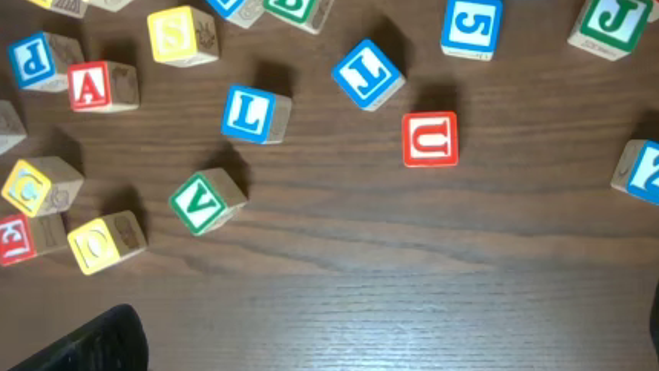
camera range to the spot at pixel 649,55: 26 cm.
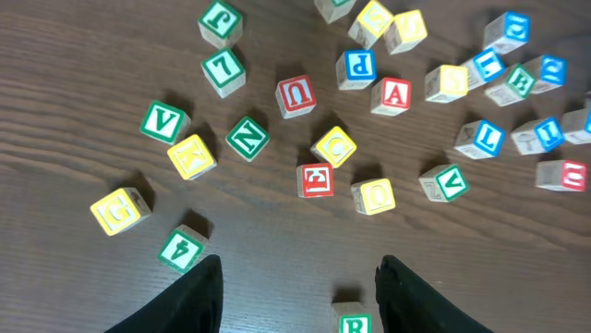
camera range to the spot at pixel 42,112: 27 cm.
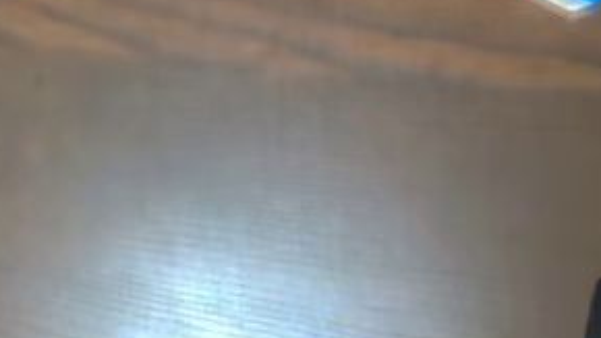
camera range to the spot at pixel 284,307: 34 cm.
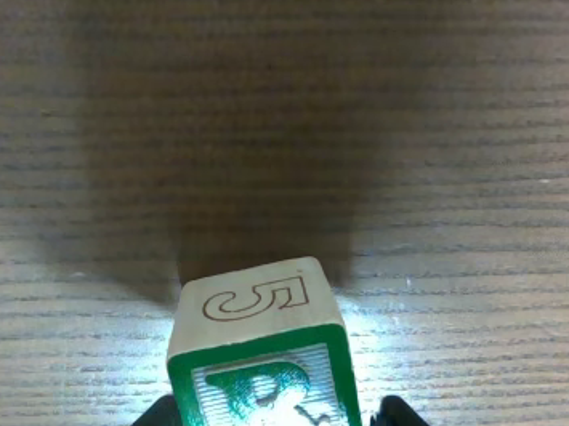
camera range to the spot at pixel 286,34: 10 cm.
